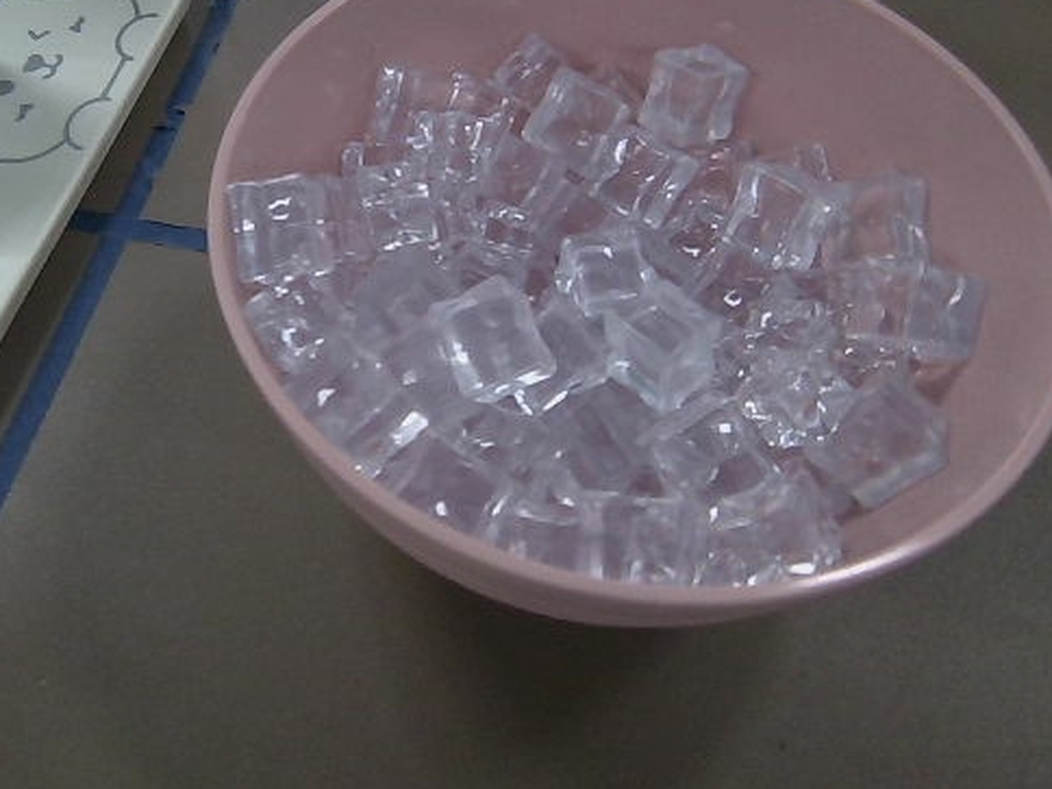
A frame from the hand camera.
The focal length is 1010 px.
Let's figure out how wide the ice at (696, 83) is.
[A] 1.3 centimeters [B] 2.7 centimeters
[B]

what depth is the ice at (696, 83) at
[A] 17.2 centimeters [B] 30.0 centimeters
[B]

